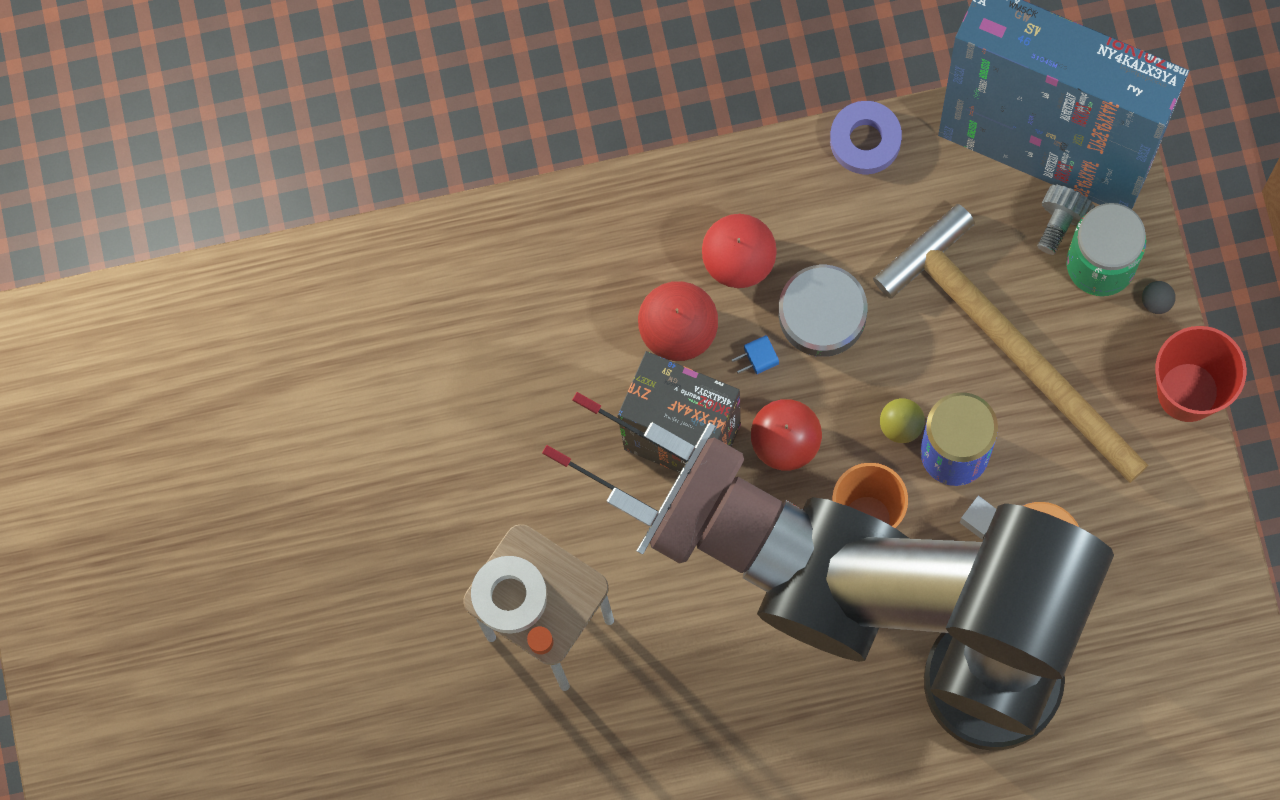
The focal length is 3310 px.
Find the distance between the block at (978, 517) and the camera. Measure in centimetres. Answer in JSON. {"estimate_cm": 313}
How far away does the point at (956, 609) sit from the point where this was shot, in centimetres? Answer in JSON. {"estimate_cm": 261}
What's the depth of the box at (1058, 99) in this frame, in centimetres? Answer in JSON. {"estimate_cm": 299}
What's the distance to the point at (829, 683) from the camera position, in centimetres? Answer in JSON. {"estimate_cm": 313}
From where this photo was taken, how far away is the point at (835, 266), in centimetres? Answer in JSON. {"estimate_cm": 319}
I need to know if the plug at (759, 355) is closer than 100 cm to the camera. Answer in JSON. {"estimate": false}
